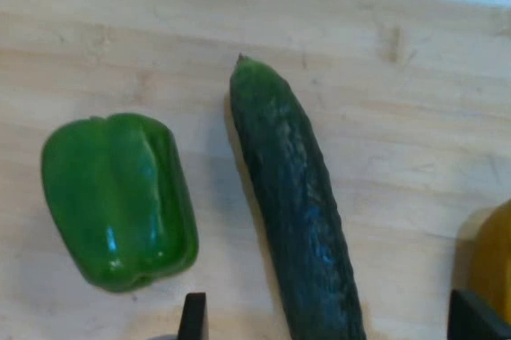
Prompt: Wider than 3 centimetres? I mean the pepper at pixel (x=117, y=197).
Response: Yes.

